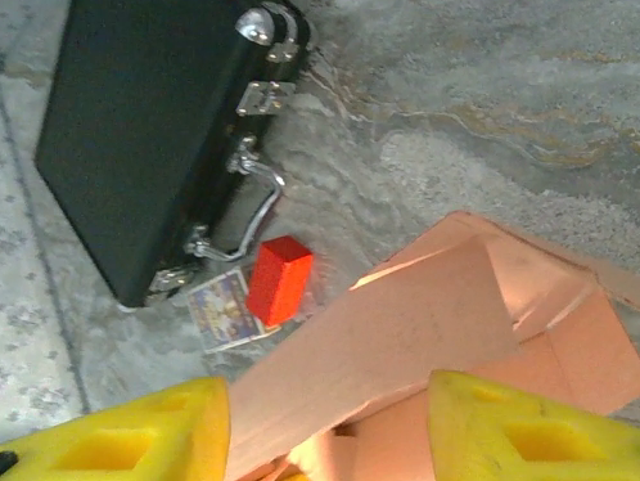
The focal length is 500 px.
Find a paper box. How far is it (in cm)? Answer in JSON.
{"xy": [482, 297], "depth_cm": 14.2}
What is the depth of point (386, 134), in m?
0.320
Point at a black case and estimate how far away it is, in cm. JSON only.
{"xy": [183, 53], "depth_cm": 32.9}
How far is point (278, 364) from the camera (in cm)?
17.8
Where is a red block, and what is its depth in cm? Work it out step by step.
Pixel: (285, 261)
Opposite edges: (265, 324), (292, 237)
Span in the image = sqrt((292 - 265)**2 + (324 - 237)**2) = 91 px
Physical span ~ 6.8 cm
Distance = focal length * physical span / span in the image = 500 * 6.8 / 91 = 37.4 cm
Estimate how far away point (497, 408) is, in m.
0.075
